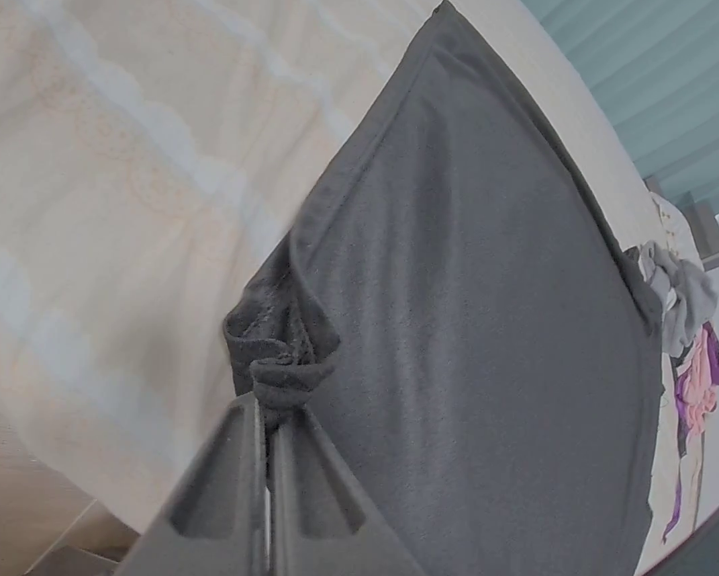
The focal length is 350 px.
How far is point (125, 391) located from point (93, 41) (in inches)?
5.20

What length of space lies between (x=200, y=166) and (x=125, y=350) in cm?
6.9

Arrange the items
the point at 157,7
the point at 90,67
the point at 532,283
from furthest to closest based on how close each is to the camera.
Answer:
the point at 532,283, the point at 157,7, the point at 90,67

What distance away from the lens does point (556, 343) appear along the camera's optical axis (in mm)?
244

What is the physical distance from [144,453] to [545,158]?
0.41 m

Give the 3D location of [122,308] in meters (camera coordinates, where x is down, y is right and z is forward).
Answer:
(0.008, -0.069, 0.088)

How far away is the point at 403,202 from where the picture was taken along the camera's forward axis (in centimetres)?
17.6

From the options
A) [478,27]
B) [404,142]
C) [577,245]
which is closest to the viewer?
[404,142]

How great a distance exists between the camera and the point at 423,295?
0.17 meters

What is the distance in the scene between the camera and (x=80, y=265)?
0.268 feet

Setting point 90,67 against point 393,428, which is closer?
point 90,67

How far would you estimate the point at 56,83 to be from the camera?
0.255 feet

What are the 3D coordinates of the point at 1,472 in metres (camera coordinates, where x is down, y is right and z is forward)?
(0.271, -0.432, 0.281)

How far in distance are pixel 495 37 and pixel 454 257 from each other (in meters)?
0.43

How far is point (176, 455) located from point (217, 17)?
0.615ft

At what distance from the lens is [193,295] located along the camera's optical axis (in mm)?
103

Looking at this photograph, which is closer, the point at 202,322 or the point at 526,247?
the point at 202,322

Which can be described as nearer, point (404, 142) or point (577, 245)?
point (404, 142)

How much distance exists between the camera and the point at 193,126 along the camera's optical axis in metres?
0.11

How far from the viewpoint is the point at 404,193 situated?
7.00 inches

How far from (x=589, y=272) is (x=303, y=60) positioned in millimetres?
316

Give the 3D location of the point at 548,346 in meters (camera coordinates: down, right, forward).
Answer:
(0.042, 0.128, 0.234)

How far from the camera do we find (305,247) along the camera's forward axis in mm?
132
